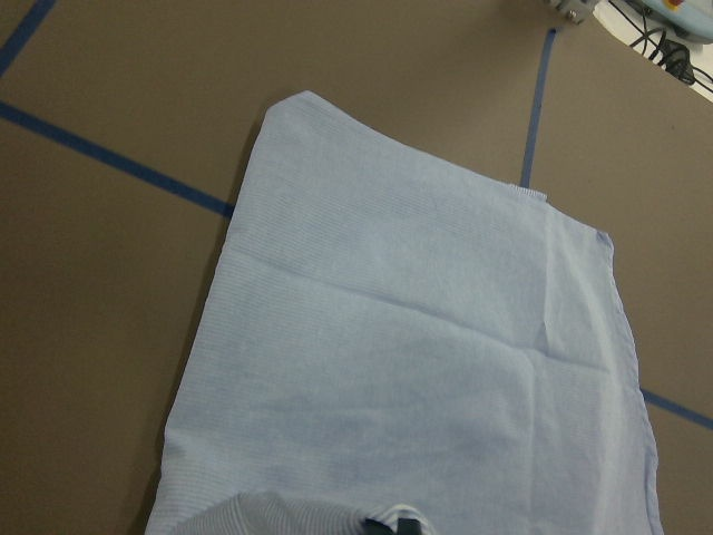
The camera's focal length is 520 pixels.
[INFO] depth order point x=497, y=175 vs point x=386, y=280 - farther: point x=497, y=175
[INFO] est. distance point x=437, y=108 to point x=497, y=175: 8.0 centimeters
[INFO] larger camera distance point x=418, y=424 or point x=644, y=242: point x=644, y=242
